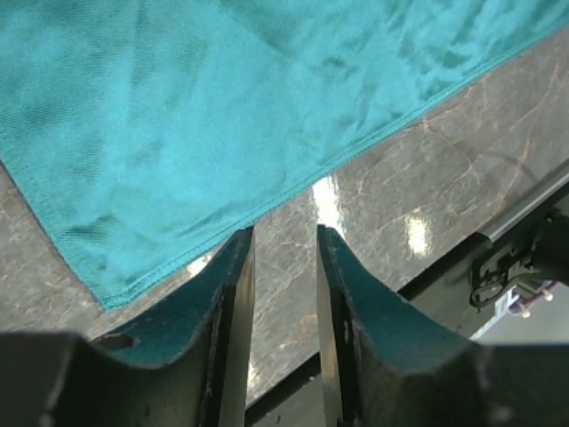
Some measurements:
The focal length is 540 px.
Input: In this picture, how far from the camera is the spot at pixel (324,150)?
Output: Approximately 0.325 metres.
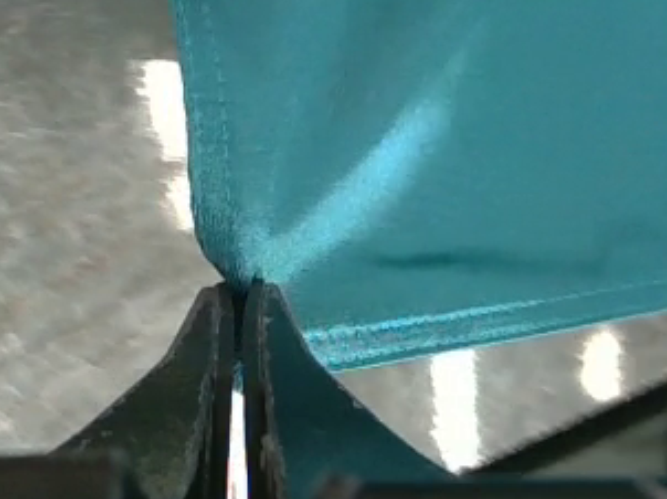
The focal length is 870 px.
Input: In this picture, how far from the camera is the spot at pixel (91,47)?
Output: Approximately 0.215 metres.
